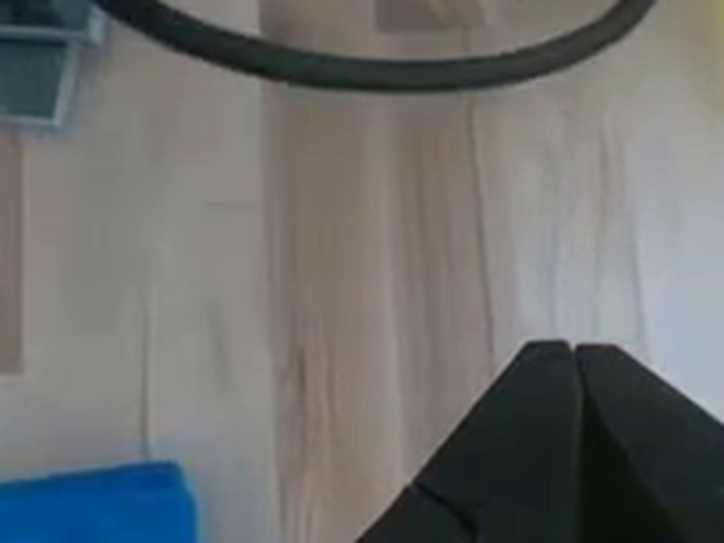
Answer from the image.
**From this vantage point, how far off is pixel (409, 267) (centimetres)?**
41.2 centimetres.

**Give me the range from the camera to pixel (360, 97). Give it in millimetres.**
422 millimetres.

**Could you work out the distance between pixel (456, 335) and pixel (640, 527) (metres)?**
0.331 metres.

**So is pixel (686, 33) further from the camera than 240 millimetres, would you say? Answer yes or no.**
Yes.

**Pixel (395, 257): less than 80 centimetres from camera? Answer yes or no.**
Yes.

